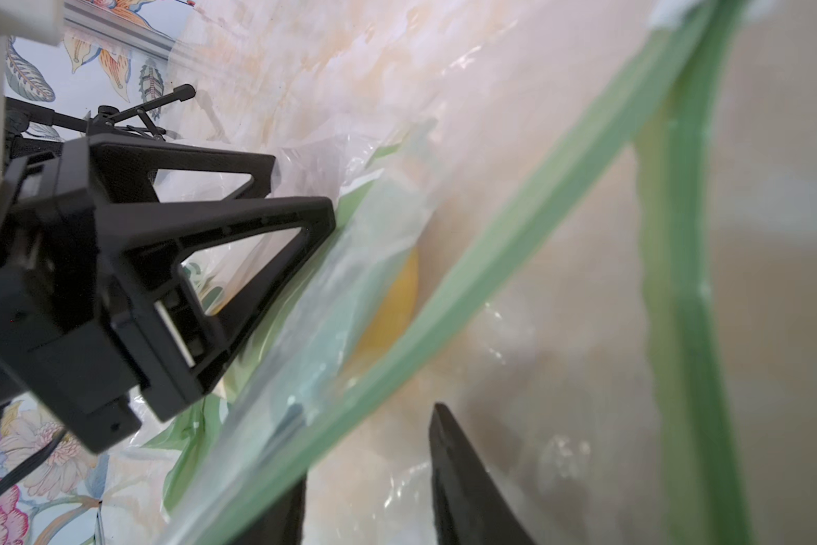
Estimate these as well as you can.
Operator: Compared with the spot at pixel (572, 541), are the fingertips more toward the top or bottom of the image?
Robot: top
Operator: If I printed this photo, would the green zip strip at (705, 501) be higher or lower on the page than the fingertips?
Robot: lower
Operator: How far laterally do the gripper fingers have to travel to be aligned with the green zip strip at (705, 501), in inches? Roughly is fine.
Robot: right 2
